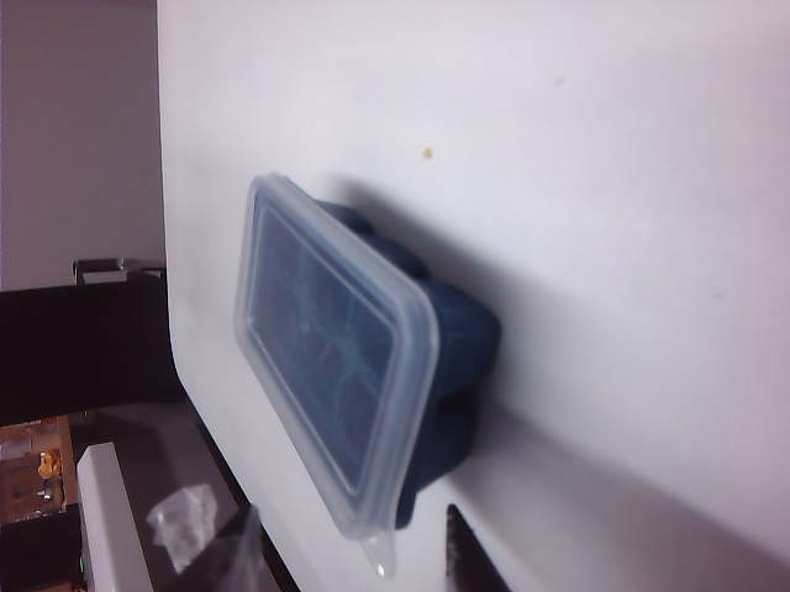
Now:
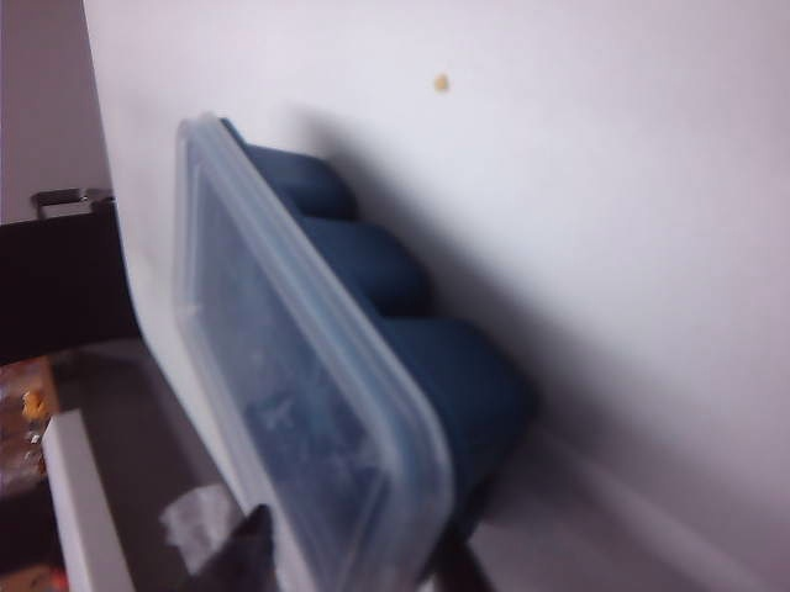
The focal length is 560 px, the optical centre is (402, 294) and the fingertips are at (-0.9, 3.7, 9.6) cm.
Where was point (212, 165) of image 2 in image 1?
[281, 200]
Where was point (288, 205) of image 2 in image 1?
[336, 217]
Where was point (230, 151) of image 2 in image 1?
[294, 190]
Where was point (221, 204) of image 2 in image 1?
[282, 228]
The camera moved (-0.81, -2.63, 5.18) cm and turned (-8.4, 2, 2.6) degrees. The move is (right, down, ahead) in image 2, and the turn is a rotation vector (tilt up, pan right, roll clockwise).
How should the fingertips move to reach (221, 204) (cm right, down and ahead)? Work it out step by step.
Same point in image 1: (282, 228)
Lens distortion: small
Corrected for the turn = (282, 228) rotated by (8.4, -2, -2.6) degrees = (253, 148)
Parallax in y = 148 - 204 = -56 px
Pixels from centre = 148 - 294 = -146 px
Depth = (focal length * move down - pixels from centre * move ahead) / parallax = (560 * (-2.63) - (-146) * 5.18) / (-56) = (-1472.8 - (-756.28)) / (-56) = -716.52 / (-56) = 12.8 cm
Right of the camera = (x - centre x) * depth / focal length = (221 - 402) * 12.8 / 560 = -4.1 cm
Down from the camera = (y - centre y) * depth / focal length = (204 - 294) * 12.8 / 560 = -2.1 cm
Offset = (right, down, depth) - fingertips = (-4.1, -2.1, 12.8) - (-0.9, 3.7, 9.6) = (-3.2, -5.8, 3.2) cm
Between the fingers? no
